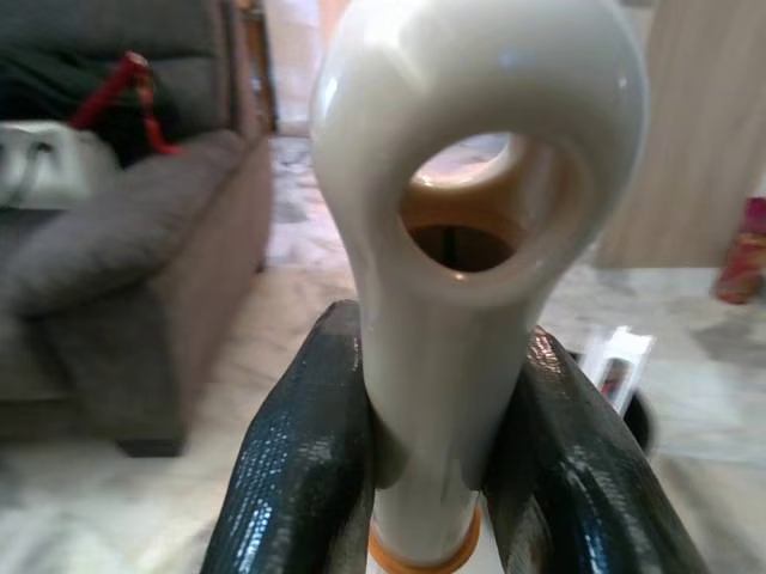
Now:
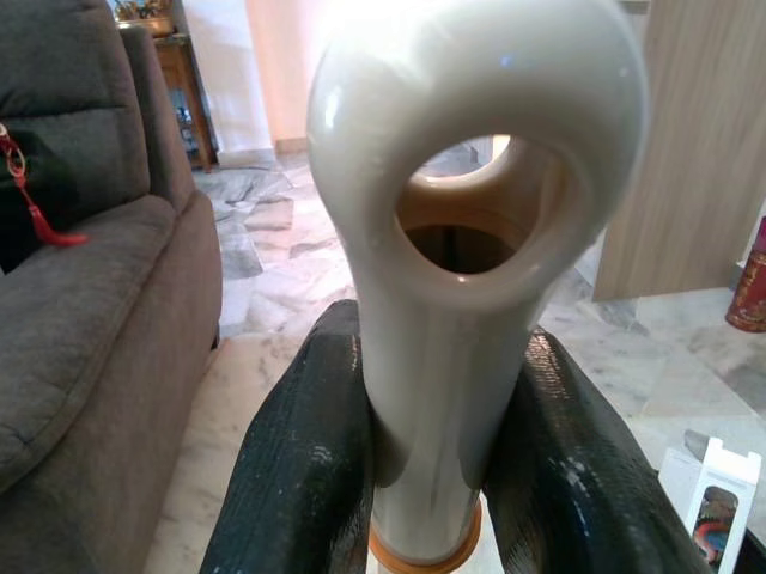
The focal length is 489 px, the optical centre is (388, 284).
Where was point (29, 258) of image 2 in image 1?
[140, 160]
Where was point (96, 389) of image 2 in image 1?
[184, 244]
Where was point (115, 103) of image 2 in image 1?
[209, 53]
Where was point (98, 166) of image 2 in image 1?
[192, 100]
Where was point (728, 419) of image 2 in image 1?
[686, 363]
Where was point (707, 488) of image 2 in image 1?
[615, 357]
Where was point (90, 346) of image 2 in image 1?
[183, 214]
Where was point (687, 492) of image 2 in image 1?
[601, 361]
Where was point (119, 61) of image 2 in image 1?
[216, 20]
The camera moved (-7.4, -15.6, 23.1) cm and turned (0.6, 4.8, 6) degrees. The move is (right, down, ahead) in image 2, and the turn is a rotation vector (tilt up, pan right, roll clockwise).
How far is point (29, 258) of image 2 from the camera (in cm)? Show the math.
Match in image 1: (140, 160)
Lens distortion: small
Corrected for the turn = (140, 160) rotated by (-0.6, -4.8, -6) degrees = (75, 189)
Disparity in y = 189 - 258 = -69 px
Pixels from centre = 189 - 284 = -95 px
Depth = (focal length * move down - pixels from centre * move ahead) / disparity = (489 * (-15.6) - (-95) * 23.1) / (-69) = (-7628.4 - (-2194.5)) / (-69) = -5433.9 / (-69) = 78.8 cm
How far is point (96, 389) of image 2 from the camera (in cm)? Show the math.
Match in image 1: (184, 244)
Lens distortion: small
Corrected for the turn = (184, 244) rotated by (-0.6, -4.8, -6) degrees = (131, 272)
Disparity in y = 272 - 389 = -117 px
Pixels from centre = 272 - 284 = -12 px
Depth = (focal length * move down - pixels from centre * move ahead) / disparity = (489 * (-15.6) - (-12) * 23.1) / (-117) = (-7628.4 - (-277.2)) / (-117) = -7351.2 / (-117) = 62.8 cm
